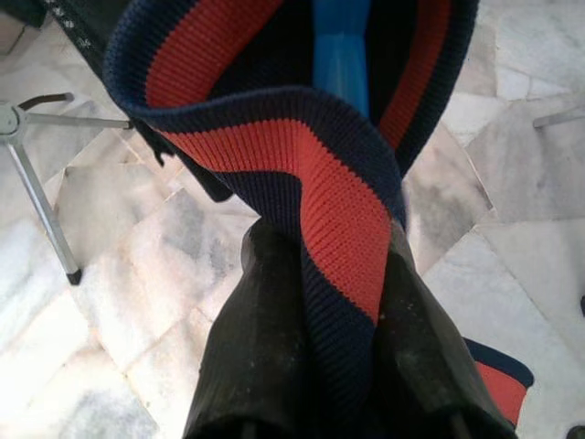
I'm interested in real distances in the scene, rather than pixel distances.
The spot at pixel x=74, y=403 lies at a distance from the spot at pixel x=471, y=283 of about 85 cm.
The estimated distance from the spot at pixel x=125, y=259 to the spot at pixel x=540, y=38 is 115 cm.
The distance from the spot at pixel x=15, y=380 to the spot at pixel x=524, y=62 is 139 cm.
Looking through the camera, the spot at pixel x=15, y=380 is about 80 cm away.
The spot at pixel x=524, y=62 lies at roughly 88 cm from the camera.
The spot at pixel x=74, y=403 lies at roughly 76 cm from the camera.
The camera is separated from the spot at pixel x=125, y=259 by 85 cm.
